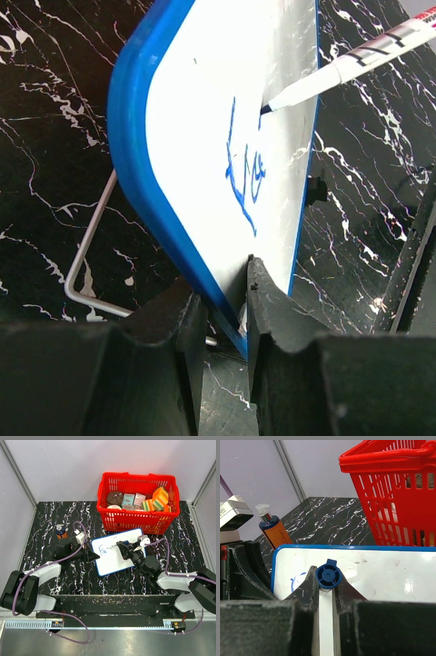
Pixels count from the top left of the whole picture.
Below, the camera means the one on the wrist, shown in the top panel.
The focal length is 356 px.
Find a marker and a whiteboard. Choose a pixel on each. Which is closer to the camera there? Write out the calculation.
Marker: at (373, 50), depth ≈ 13.4 cm
Whiteboard: at (211, 109), depth ≈ 10.0 cm
Depths: 10.0 < 13.4
Closer: whiteboard
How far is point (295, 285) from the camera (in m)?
0.297
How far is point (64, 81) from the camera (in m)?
0.240
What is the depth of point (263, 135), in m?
0.163
